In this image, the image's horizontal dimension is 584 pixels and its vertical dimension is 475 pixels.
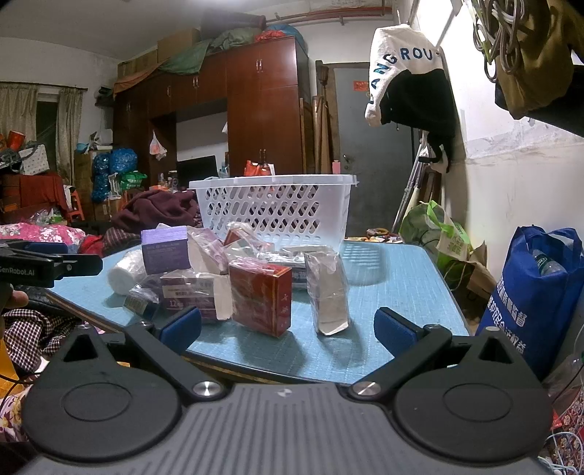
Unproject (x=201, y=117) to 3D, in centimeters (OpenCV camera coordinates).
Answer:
(-114.0, -161.5, 308.1)

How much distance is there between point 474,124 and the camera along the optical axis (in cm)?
86.9

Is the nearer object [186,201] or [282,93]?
[186,201]

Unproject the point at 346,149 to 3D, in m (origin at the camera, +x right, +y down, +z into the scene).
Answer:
(0.565, -0.956, 2.619)

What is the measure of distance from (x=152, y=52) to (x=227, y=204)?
3638mm

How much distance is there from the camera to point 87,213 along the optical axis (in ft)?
9.29

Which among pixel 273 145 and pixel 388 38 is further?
pixel 273 145

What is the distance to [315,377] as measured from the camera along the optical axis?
0.559 feet

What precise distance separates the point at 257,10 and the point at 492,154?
3190 mm

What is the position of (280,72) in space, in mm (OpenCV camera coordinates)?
(-105, -1658, 2273)

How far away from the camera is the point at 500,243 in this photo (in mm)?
717

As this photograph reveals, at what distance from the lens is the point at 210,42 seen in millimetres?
2330

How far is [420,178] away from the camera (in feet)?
5.55

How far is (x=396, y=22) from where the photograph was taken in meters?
1.97

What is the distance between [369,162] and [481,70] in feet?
6.33

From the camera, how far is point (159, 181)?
3.10 meters

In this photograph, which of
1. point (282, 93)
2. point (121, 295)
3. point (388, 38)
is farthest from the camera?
point (282, 93)

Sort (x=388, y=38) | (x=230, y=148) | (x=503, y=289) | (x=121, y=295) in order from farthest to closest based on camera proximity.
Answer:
(x=230, y=148)
(x=388, y=38)
(x=503, y=289)
(x=121, y=295)

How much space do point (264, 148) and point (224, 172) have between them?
0.67m

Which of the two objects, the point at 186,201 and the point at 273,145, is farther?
the point at 273,145

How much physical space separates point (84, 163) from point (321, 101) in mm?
3096

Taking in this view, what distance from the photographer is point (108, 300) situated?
279 millimetres

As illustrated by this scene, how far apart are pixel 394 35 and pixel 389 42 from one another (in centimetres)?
7.3
